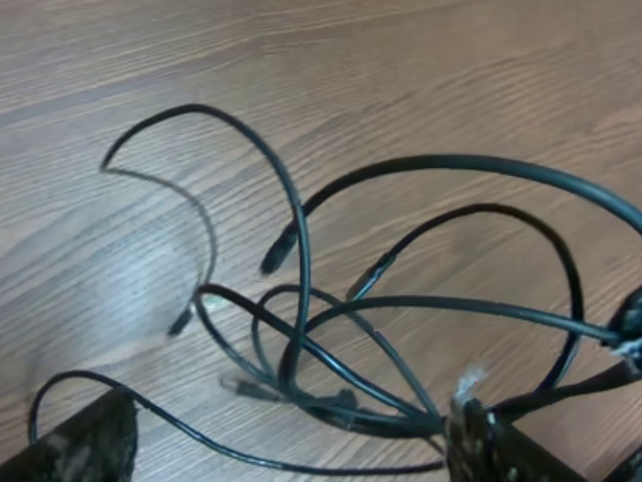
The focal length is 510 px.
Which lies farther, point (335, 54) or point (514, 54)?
point (514, 54)

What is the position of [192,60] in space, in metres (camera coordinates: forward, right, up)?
(0.474, -0.121, 0.170)

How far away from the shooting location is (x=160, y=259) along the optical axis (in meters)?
0.432

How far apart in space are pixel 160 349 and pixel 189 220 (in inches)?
4.45

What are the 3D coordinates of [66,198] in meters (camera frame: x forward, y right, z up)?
(0.409, -0.209, 0.035)

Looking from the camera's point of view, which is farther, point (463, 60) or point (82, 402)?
point (463, 60)

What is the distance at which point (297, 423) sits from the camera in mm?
457

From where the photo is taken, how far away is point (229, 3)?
0.500 metres

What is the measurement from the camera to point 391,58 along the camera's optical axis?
569 mm

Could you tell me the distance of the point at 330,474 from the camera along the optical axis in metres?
0.461

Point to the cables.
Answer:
(314, 346)

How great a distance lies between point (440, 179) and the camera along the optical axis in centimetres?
56.8

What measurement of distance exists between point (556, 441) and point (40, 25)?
0.663m

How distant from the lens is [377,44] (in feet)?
1.851

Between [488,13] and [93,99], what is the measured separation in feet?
1.599

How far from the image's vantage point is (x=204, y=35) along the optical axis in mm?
483

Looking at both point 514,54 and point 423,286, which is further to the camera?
point 514,54

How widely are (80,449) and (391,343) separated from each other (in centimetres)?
45.6
